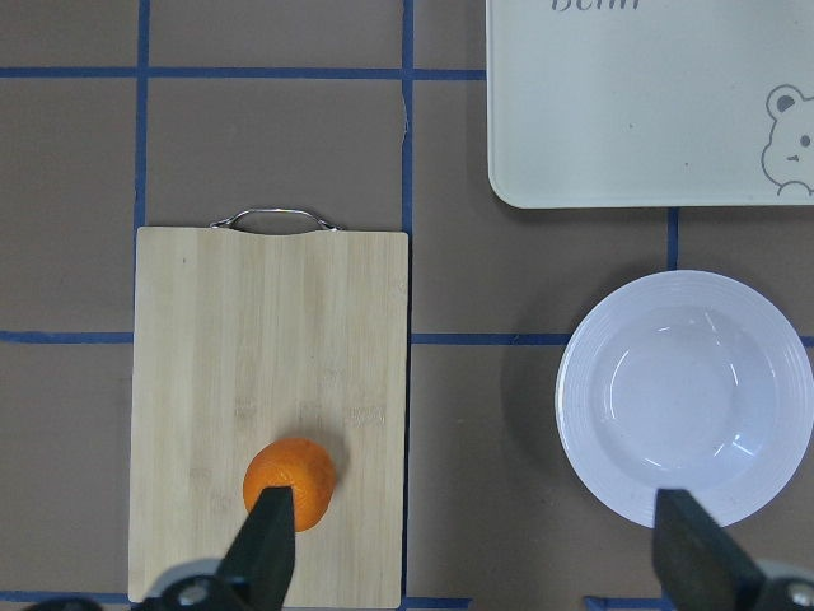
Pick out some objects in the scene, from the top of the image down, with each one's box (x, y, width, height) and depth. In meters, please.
white tray: [486, 0, 328, 207]; 0.516 m
wooden cutting board: [128, 228, 280, 380]; 0.521 m
white bowl: [556, 271, 258, 256]; 0.522 m
orange fruit: [243, 438, 93, 94]; 0.466 m

